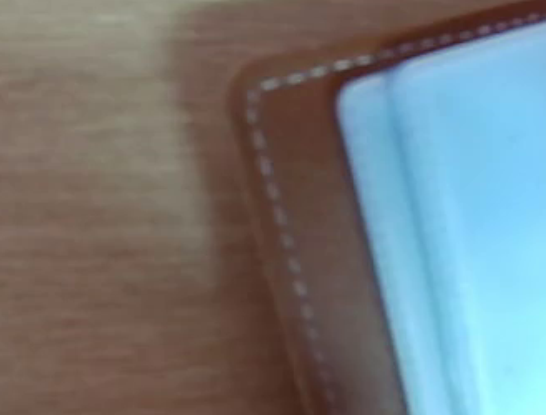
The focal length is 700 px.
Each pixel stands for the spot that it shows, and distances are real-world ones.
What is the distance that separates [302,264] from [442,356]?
0.073 feet

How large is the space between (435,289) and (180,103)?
40 millimetres

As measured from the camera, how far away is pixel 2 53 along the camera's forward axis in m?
0.081

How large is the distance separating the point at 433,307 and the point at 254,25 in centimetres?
4.3

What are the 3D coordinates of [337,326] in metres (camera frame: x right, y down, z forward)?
(0.009, 0.016, 0.093)

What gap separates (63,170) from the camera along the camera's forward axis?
0.085m

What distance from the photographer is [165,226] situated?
0.293 ft

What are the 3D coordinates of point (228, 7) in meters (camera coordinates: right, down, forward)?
(-0.006, -0.026, 0.087)

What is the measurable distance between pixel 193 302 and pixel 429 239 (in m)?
0.032

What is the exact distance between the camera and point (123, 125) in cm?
8.6

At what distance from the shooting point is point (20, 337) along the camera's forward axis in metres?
0.087

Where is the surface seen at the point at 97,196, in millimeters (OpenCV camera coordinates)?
(-22, -1, 87)

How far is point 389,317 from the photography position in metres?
0.089

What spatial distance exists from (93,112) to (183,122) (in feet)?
0.038

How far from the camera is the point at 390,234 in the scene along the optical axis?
3.39 inches

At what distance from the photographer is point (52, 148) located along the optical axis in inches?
3.33

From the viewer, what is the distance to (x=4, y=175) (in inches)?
3.29
